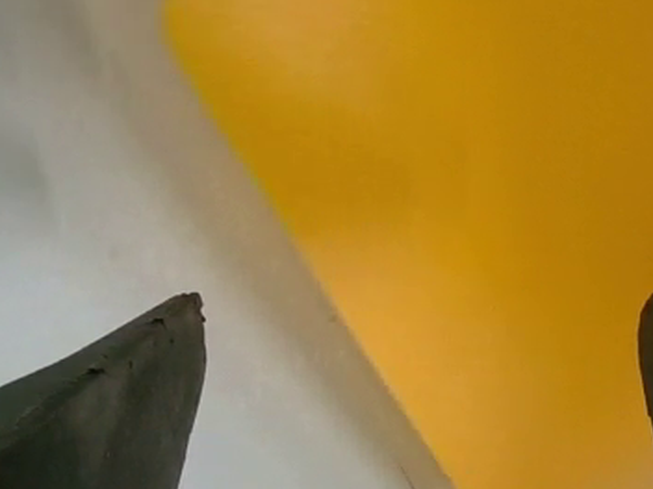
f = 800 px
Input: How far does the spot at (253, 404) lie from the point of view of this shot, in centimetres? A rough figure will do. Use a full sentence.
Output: In this image, the depth of the spot at (253, 404) is roughly 23 centimetres.
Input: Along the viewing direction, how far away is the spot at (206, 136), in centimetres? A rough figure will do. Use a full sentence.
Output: The spot at (206, 136) appears at a camera distance of 18 centimetres.
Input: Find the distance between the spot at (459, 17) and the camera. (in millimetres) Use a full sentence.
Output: The estimated depth of the spot at (459, 17) from the camera is 192 millimetres.
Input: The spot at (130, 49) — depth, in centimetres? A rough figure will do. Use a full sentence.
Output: Seen from the camera, the spot at (130, 49) lies at a depth of 16 centimetres.
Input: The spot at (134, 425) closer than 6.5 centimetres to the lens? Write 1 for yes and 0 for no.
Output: 0
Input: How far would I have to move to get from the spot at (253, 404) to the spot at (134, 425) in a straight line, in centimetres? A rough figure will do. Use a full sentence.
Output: A straight line from the spot at (253, 404) to the spot at (134, 425) would be 11 centimetres long.
